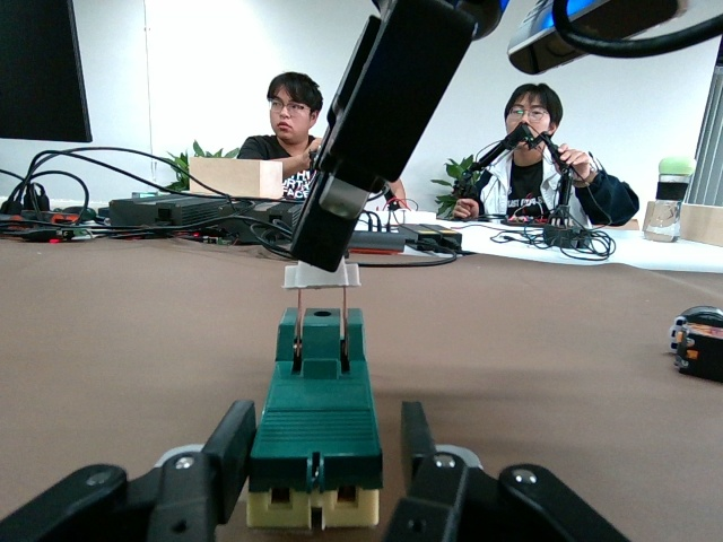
How far are pixel [385, 379] and pixel [694, 358] from each other?
1. 8.0 inches
2. 15.7 inches
1
How far is pixel [694, 358] from where the picture was taken?
1. 1.5 inches
2. 5.8 inches
3. 11.1 inches
4. 3.0 inches
3
camera to pixel [421, 306] distance pls
1. 16.2 inches
2. 33.9 inches
3. 7.7 inches
1
Could you work out the distance between pixel [175, 523] and pixel [106, 408]?
1. 10.3 inches
2. 6.2 inches
2
please estimate depth for pixel [106, 408]
1. 17.8 inches
2. 4.0 inches
3. 8.4 inches
3
